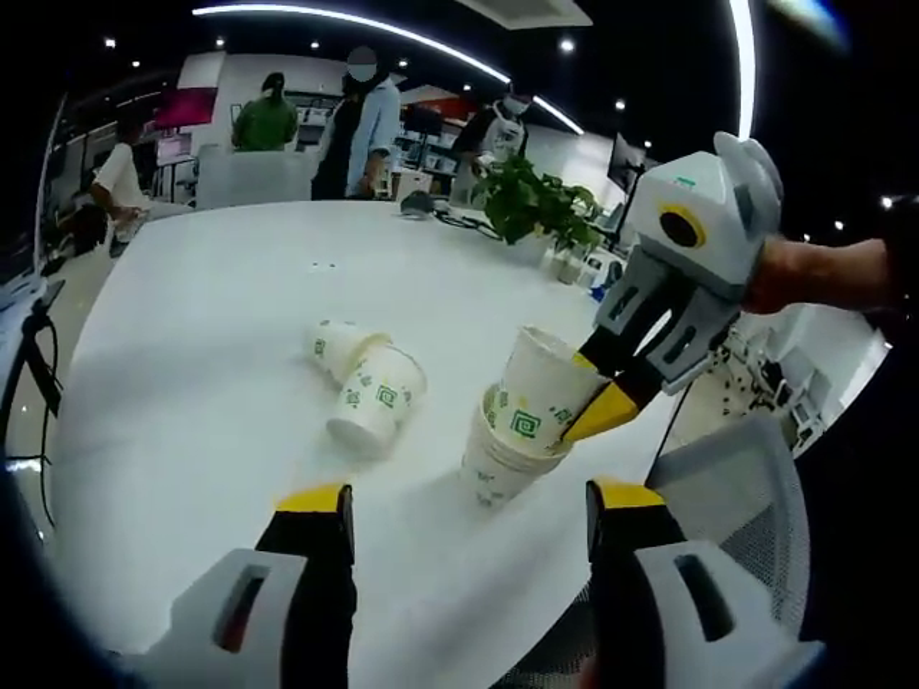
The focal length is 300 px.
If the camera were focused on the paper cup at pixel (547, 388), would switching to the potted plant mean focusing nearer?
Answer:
No.
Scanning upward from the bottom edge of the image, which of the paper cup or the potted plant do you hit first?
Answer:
The paper cup.
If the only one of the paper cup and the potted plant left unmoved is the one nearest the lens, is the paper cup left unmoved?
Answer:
Yes.
